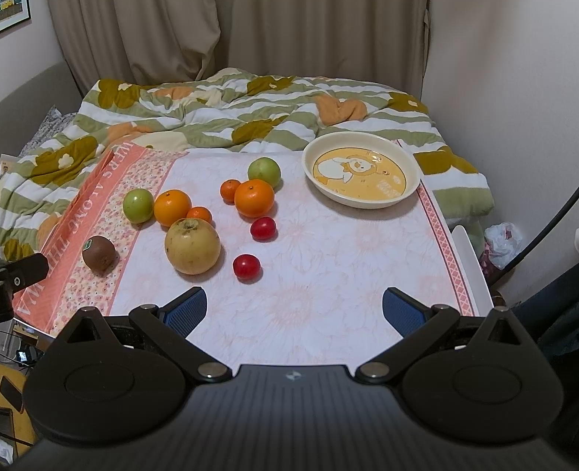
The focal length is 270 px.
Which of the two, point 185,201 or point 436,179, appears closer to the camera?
point 185,201

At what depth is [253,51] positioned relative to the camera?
128.3 centimetres

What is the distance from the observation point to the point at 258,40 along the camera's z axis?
4.062 feet

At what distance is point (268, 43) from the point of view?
49.64 inches

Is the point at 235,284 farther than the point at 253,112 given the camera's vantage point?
No

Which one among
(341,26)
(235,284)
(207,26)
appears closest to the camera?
(235,284)

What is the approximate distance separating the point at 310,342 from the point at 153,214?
31.5cm

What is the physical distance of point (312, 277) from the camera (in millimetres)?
342

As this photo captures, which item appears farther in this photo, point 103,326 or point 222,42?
point 222,42

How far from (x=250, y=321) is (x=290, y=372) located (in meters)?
0.261

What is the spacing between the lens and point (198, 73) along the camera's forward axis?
1288mm

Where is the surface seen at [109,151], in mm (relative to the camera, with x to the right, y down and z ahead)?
(-410, -186, 511)

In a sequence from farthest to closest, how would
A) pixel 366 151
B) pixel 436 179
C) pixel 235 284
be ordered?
pixel 436 179
pixel 366 151
pixel 235 284

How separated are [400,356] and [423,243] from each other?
34.9cm

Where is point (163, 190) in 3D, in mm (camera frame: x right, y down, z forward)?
(-225, -78, 455)

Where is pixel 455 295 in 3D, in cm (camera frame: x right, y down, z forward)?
(21.4, 8.0, 30.5)

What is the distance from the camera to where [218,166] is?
492 millimetres

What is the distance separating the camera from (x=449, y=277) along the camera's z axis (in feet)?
1.064

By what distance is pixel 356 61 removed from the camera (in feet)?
4.315

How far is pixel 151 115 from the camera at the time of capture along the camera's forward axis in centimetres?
97.8

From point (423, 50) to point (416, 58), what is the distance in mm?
68

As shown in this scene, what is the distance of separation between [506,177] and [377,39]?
1049mm

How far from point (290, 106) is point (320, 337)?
0.937m
